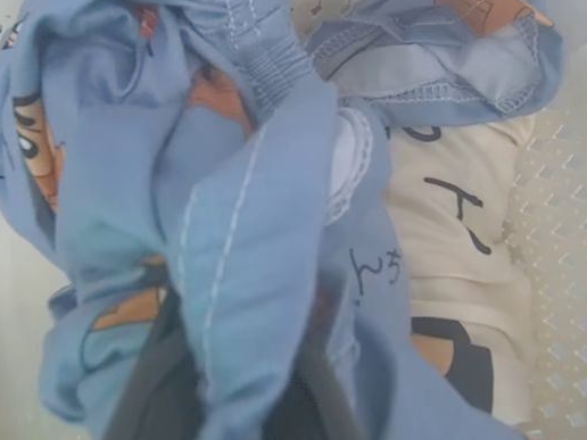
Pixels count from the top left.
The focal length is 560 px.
(1) What depth would a depth sensor at the camera report for the point at (501, 215)? Tell me briefly.
Solution: Close to 9.1 in.
(2) I want to know how far the point at (482, 220) is from the camera. Tell me briefly.
Solution: 9.0 in from the camera.
(3) What distance separates the point at (542, 274) from the point at (501, 215)? Tell me briefly.
Solution: ~1.2 in
(4) Give me the range from the camera to the point at (542, 274). Tell me briefly.
Solution: 9.3 in.
(5) What's the distance between the point at (576, 0) and the point at (560, 359)? Tell me briefly.
Solution: Looks like 5.3 in.
